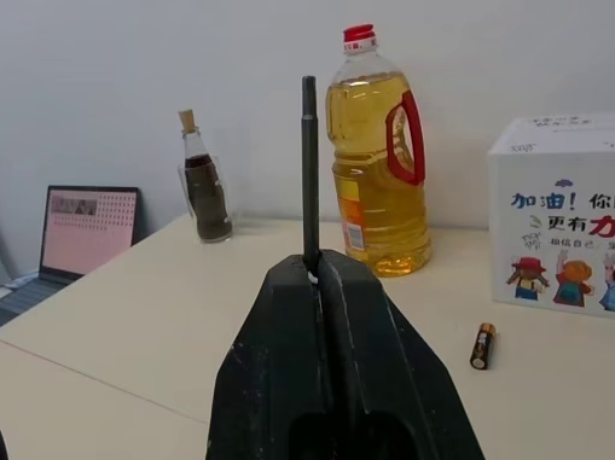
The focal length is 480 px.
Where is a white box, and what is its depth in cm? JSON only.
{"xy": [572, 178], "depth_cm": 38.4}
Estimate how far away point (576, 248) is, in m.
0.40
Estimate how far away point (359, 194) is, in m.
0.52
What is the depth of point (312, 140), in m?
0.10
